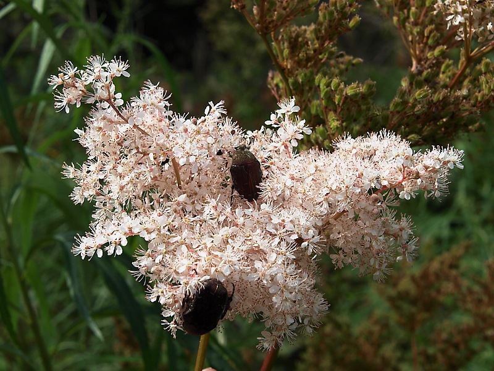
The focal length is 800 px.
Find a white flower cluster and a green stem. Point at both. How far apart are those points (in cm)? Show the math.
White flower cluster: at (228, 227), depth: about 25.3 cm
Green stem: at (267, 45), depth: about 30.3 cm
Gap in the image plane: about 6.7 cm
Depth gap = 30.3 - 25.3 = 5.0 cm
Distance = sqrt(gap in the image plane^2 + depth gap^2) = sqrt(6.7^2 + 5.0^2) = 8.4 cm
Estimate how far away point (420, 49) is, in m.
0.324
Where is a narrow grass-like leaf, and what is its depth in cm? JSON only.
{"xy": [76, 282], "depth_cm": 38.7}
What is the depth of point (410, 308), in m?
0.485
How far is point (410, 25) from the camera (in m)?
0.327
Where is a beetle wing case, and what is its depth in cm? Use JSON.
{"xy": [205, 308], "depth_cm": 24.6}
